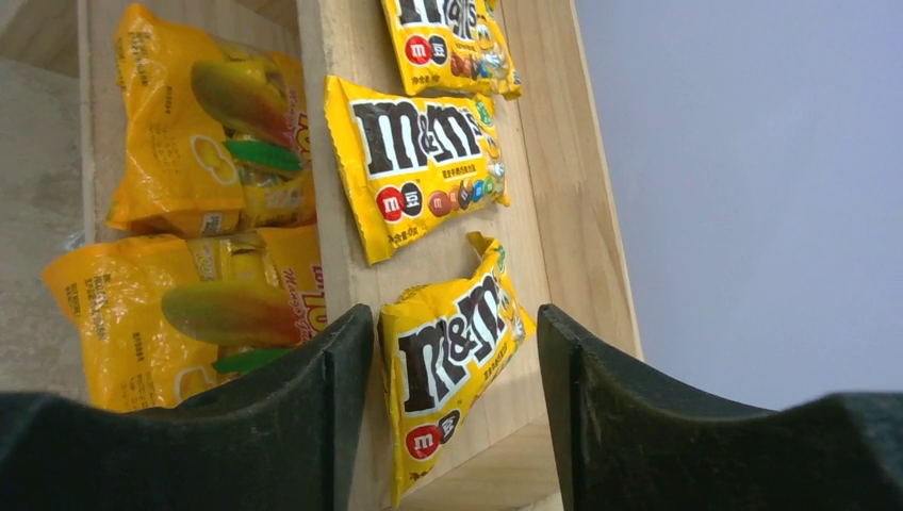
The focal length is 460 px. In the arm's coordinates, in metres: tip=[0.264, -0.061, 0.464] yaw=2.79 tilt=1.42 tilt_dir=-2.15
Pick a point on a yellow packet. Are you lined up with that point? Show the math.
Yellow packet: pixel (456, 324)
Spot straight below the gripper: (453, 310)
Error right in the image: about 0.003 m
Error up in the image: about -0.004 m
Image right, in the arm's axes = (cos(yaw), sin(yaw)) = (cos(2.79), sin(2.79)) = (-0.939, 0.344)
Image up, in the arm's axes = (-sin(yaw), cos(yaw)) = (-0.344, -0.939)
Move = error right * image right + error up * image up = 0.003 * (-0.939, 0.344) + (-0.004) * (-0.344, -0.939) = (-0.001, 0.005) m
Goal = tip + move = (0.264, -0.061) + (-0.001, 0.005) = (0.263, -0.056) m
Length of the move = sqrt((-0.001)^2 + 0.005^2) = 0.005 m
Lined up (within 0.02 m)? 0.005 < 0.02, so yes
